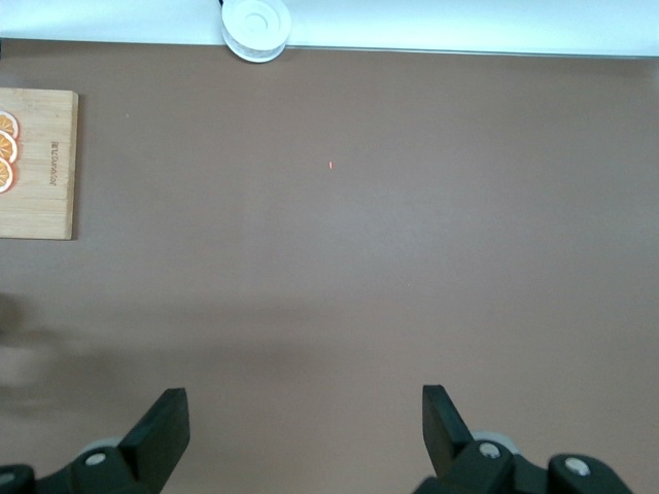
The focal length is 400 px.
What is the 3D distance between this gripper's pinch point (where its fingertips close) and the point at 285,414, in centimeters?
52.1

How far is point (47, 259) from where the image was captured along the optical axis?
2.091ft

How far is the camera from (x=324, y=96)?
64.6cm

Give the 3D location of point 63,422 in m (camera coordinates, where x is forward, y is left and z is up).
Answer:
(0.634, 0.432, -0.280)

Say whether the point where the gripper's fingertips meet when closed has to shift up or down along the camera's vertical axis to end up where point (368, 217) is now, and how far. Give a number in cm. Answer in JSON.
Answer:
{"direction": "up", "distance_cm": 11.0}

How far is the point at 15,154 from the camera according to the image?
62.1 centimetres

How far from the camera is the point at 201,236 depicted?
2.102ft

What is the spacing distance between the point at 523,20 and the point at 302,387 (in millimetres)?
683

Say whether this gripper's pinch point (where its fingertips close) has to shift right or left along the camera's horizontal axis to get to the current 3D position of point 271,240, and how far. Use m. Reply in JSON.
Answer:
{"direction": "left", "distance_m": 0.087}

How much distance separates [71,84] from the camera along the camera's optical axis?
642 millimetres

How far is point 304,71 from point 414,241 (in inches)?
12.96

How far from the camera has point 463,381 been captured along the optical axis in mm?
641

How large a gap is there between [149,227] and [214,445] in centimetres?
36.5

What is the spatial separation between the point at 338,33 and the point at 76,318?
0.624 m

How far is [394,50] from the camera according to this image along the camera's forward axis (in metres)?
0.649

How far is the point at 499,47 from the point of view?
64.7 centimetres

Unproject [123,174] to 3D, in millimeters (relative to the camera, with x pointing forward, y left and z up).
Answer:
(641, 338, 120)

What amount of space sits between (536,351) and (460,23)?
0.542m

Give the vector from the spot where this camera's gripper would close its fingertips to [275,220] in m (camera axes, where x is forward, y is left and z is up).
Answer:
(0.479, 0.080, 0.105)

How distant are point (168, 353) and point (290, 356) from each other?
0.197 metres

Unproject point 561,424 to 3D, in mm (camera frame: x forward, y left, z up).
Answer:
(642, -373, -286)

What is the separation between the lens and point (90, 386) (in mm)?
635
